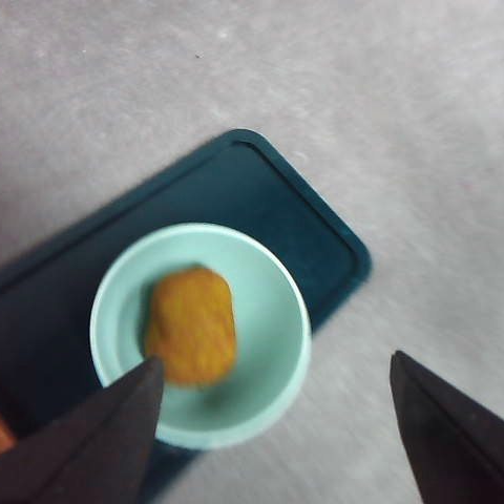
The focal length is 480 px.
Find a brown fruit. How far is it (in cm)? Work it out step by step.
Pixel: (190, 333)
Edges: (190, 268), (190, 384)
Apparent span = 384 − 268 = 116 px
Real span ≈ 7.2 cm
Distance from the camera = focal length × real span / apparent span = 480 × 7.2 / 116 = 29.8 cm
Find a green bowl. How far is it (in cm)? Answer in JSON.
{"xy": [218, 415], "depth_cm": 27.3}
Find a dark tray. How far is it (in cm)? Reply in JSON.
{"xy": [17, 328], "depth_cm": 28.5}
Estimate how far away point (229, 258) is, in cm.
31.2
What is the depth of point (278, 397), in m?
0.268
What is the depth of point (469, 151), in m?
0.475
